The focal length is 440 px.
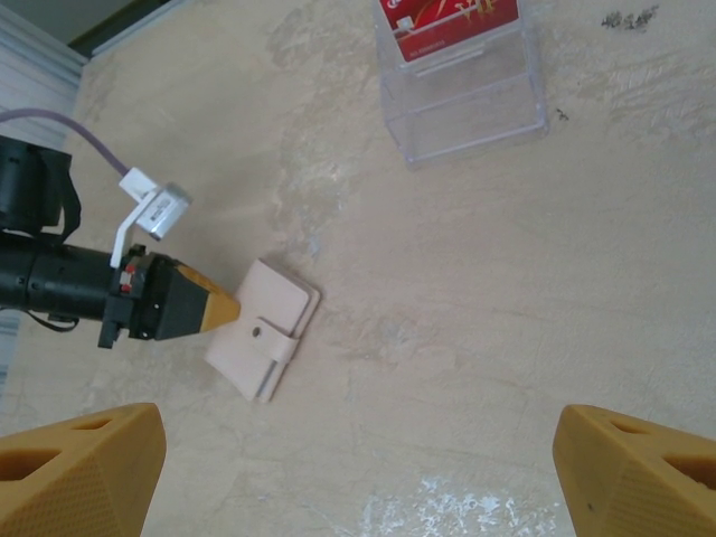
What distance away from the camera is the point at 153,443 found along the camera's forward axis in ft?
0.302

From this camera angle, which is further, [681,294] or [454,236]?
[454,236]

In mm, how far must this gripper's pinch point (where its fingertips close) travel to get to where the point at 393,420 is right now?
229

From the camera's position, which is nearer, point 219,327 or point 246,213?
point 219,327

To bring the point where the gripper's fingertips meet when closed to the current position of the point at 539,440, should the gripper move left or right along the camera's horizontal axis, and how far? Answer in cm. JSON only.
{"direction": "right", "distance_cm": 10.8}

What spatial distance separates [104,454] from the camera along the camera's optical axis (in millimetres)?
75

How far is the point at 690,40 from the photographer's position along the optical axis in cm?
26.9

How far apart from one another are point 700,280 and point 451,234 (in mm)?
148

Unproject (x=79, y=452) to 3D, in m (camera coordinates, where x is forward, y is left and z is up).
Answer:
(0.070, 0.044, -0.030)

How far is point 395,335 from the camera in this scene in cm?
32.5

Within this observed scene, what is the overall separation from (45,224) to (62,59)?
0.639 metres

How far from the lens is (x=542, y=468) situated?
0.254m

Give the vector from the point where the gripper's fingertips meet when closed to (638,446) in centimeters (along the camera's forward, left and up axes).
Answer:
(-2.2, -4.6, 0.4)

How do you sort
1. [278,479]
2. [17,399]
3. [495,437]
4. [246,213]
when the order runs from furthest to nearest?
[17,399] > [246,213] > [278,479] > [495,437]

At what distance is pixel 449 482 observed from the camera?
279 mm

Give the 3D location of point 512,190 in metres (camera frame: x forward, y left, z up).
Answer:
(0.305, -0.109, 0.052)

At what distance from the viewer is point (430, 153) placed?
0.348 m

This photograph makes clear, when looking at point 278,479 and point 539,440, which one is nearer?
point 539,440

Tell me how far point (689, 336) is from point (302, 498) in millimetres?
276

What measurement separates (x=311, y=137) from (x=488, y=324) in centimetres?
24.7

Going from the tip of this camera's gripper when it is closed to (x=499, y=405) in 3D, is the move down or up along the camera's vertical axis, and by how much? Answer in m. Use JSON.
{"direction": "down", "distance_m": 0.053}

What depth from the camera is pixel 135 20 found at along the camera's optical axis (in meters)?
0.707

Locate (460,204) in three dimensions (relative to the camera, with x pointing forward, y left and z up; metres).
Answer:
(0.324, -0.077, 0.045)

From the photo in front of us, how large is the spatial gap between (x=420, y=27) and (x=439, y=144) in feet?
0.279

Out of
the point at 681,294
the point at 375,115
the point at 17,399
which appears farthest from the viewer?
the point at 17,399

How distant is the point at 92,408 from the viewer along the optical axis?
19.67 inches

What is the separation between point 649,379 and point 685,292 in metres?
0.052
